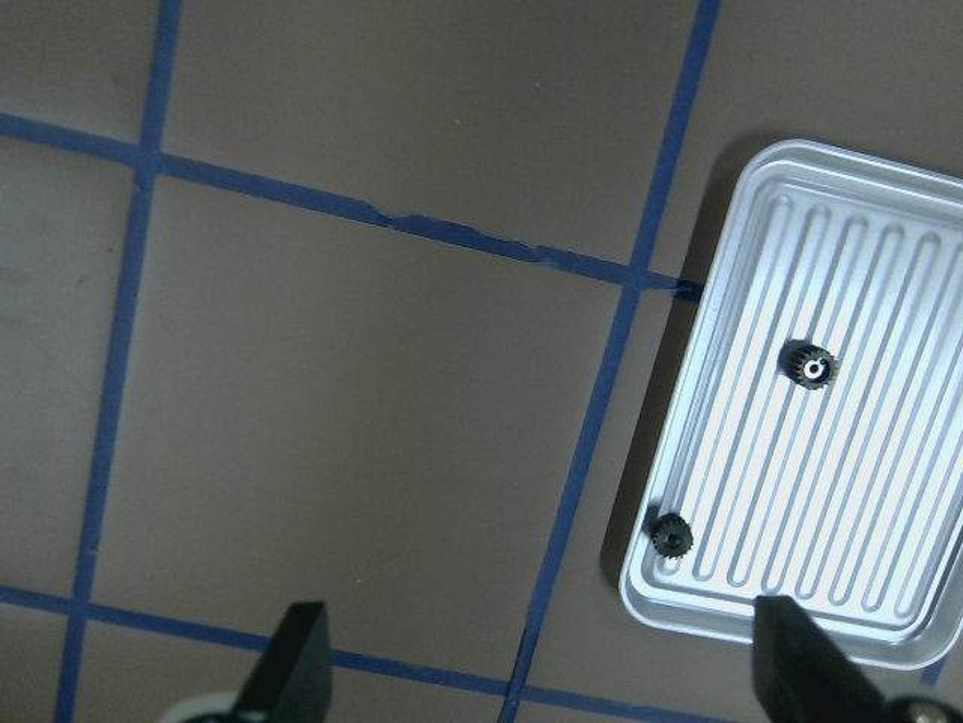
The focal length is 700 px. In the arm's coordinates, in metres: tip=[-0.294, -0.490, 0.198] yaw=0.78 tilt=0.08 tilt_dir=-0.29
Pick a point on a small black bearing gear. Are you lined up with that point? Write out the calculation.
Small black bearing gear: pixel (670, 533)
Where the gripper would land: (494, 412)
Error right in the image: about 0.090 m
Error up in the image: about -0.065 m
Image right, in the arm's axes = (cos(yaw), sin(yaw)) = (cos(0.78), sin(0.78)) = (0.711, 0.703)
Image up, in the arm's axes = (-sin(yaw), cos(yaw)) = (-0.703, 0.711)
Move = error right * image right + error up * image up = 0.090 * (0.711, 0.703) + (-0.065) * (-0.703, 0.711) = (0.110, 0.017) m
Target = tip + move = (-0.294, -0.490) + (0.110, 0.017) = (-0.184, -0.473) m
Length of the move = sqrt(0.110^2 + 0.017^2) = 0.111 m
Lined up (within 0.02 m)? 0.111 >= 0.02, so no
